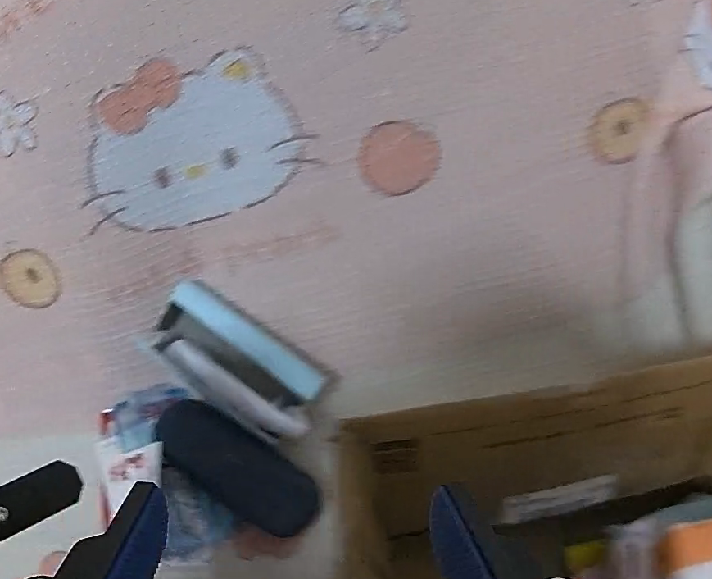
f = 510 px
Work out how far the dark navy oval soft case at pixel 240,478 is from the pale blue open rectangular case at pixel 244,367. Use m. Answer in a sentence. Measured in 3D, the distance from the dark navy oval soft case at pixel 240,478 to the pale blue open rectangular case at pixel 244,367 is 0.100 metres.
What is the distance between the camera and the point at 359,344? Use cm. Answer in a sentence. The camera sees the point at 359,344 at a depth of 46.8 centimetres.
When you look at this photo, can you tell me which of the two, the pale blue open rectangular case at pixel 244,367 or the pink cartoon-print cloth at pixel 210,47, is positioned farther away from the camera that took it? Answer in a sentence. Between the pink cartoon-print cloth at pixel 210,47 and the pale blue open rectangular case at pixel 244,367, the one that lies farther from the camera is the pale blue open rectangular case.
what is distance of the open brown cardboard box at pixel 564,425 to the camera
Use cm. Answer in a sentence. The range from the camera to the open brown cardboard box at pixel 564,425 is 24.9 centimetres.
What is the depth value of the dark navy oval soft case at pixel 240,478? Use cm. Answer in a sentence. The estimated depth of the dark navy oval soft case at pixel 240,478 from the camera is 40.2 centimetres.
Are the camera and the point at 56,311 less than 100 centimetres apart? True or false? true
